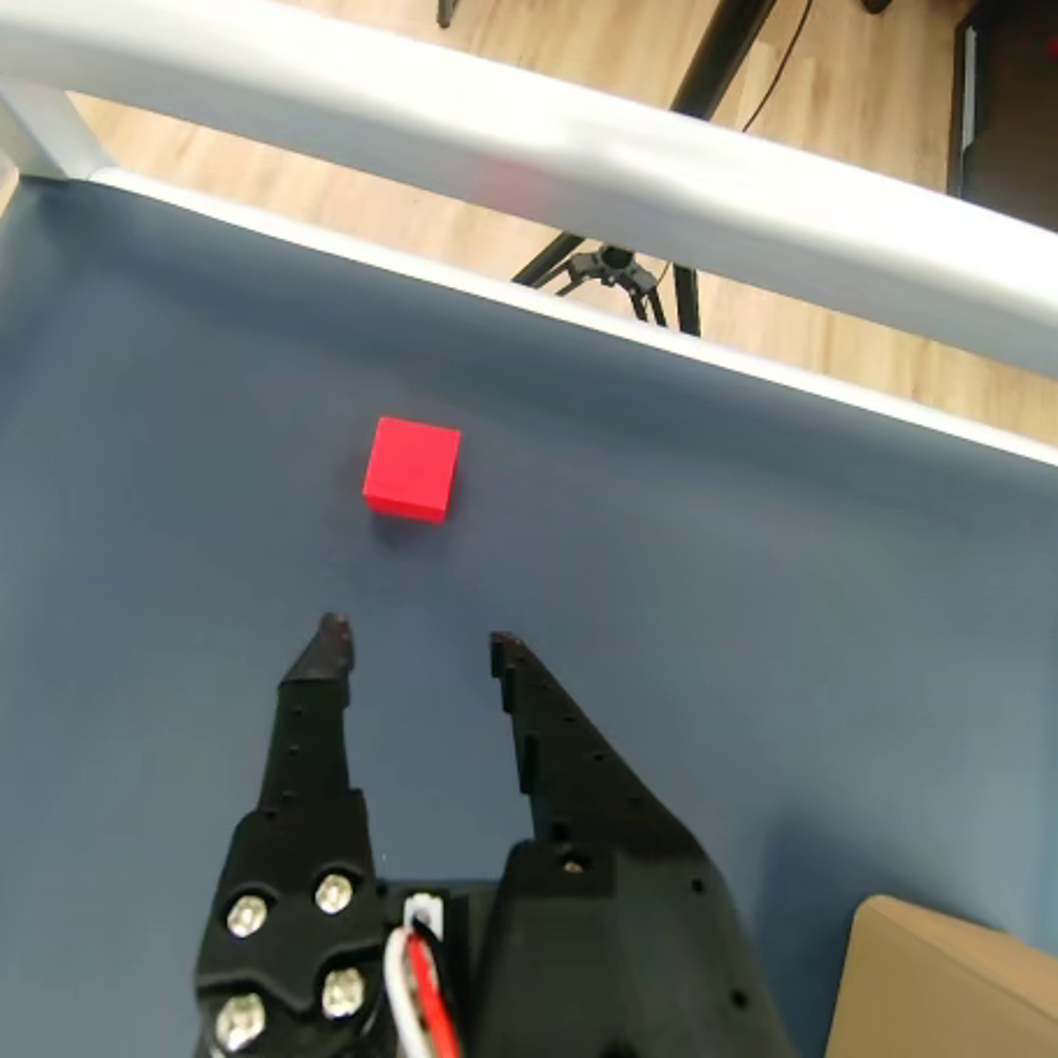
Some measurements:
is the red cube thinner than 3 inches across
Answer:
yes
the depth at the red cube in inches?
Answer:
8.3 inches
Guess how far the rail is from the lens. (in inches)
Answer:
6.3 inches
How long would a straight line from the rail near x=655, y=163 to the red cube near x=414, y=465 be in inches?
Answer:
4.7 inches
